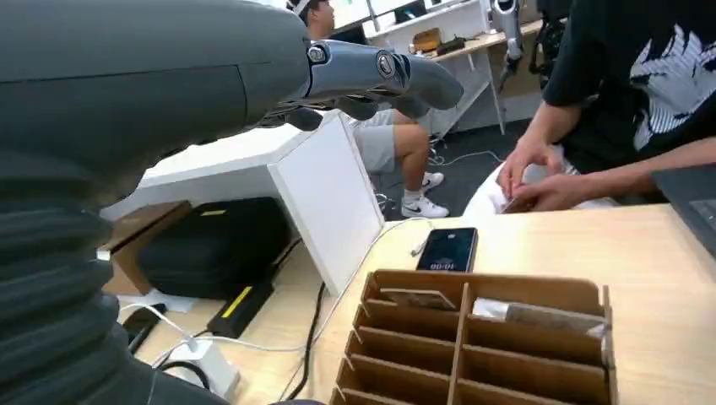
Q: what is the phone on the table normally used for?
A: calls, messages and apps
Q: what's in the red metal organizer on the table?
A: the organizer is actually brown and looks like wood, and it holds a couple of flat card-like items.
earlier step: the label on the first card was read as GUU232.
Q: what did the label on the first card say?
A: GUU232
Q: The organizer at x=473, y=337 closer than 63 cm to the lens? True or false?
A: true
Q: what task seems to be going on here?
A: it looks like a robot hand is sorting flat card-like items into a divided organizer.
